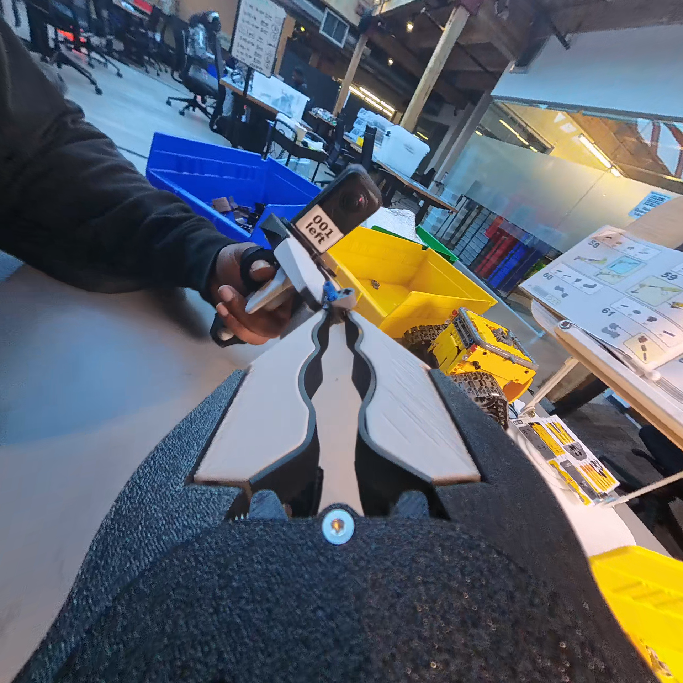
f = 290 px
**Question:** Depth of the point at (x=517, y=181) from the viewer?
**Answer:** 14.7 ft

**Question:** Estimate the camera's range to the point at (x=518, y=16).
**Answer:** 13.2 ft

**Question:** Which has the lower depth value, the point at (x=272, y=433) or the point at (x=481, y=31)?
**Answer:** The point at (x=272, y=433)

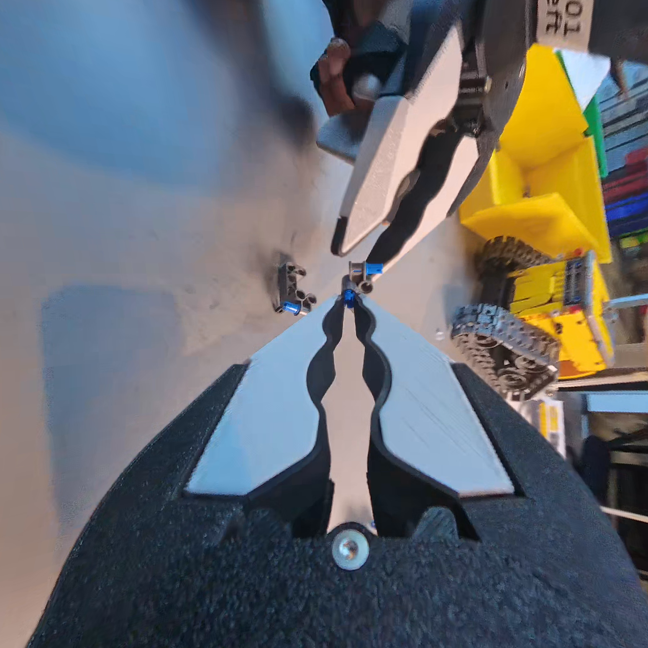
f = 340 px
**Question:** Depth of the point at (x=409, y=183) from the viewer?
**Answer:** 0.6 ft

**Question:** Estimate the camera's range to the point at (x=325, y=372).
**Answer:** 0.3 ft

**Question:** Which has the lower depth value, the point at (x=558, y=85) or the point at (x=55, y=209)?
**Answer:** The point at (x=55, y=209)

